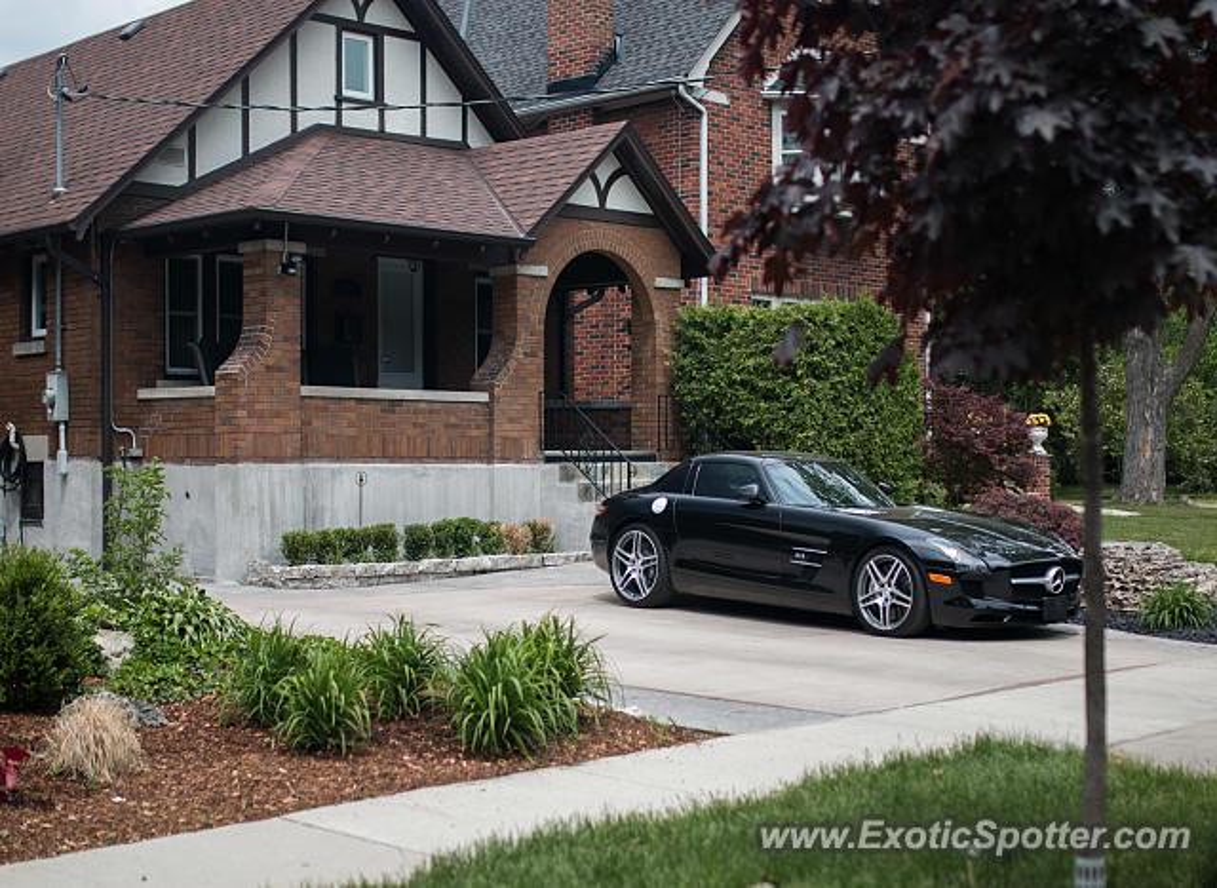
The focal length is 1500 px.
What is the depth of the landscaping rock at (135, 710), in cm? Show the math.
Edge pixels: (97, 695), (165, 714)
Real span ≈ 37.9 cm
Span in the image = √((165 − 97)² + (714 − 695)²) = 71 px
Depth = focal length × real span / span in the image = 1500 × 37.9 / 71 = 800.7 cm
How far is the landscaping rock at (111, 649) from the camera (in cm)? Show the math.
Edge pixels: (100, 629), (119, 666)
Real span ≈ 25.7 cm
Span in the image = √((119 − 100)² + (666 − 629)²) = 42 px
Depth = focal length × real span / span in the image = 1500 × 25.7 / 42 = 917.9 cm
